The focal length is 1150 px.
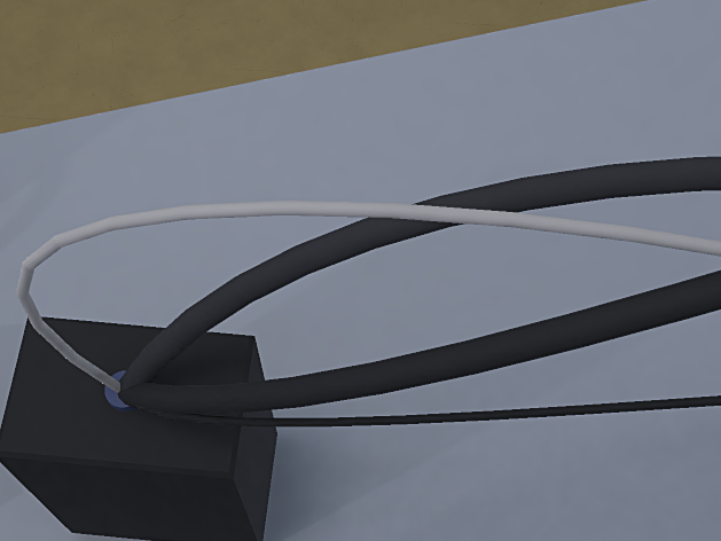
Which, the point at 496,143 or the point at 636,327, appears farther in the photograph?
the point at 496,143

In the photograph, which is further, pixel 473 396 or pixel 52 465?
pixel 473 396

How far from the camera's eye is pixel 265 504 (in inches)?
23.33

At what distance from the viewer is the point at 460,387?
2.081 ft

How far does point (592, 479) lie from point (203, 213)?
0.35 m

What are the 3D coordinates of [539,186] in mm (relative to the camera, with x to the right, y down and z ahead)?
(60, -28, 387)

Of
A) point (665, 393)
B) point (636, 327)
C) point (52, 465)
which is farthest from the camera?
point (665, 393)

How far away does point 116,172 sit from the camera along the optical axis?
69.5cm

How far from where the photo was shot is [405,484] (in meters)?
0.61

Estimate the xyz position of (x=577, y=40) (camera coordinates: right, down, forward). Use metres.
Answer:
(0.139, -0.147, 0.736)

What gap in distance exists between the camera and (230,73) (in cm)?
167.5

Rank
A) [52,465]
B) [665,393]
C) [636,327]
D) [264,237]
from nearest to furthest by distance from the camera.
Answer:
1. [636,327]
2. [52,465]
3. [665,393]
4. [264,237]

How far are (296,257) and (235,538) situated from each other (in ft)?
0.69

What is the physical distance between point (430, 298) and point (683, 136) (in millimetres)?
192

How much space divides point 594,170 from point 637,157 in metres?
0.33

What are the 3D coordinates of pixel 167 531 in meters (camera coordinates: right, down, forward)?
(-0.096, 0.130, 0.572)

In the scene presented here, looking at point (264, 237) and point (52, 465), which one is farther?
point (264, 237)

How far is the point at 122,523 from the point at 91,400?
10.9 cm

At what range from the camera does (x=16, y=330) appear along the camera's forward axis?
2.134 ft

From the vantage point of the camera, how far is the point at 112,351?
49.1 centimetres

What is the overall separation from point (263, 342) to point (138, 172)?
0.447 feet

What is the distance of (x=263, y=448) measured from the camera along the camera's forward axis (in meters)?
0.56

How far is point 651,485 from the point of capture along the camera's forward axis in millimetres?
610
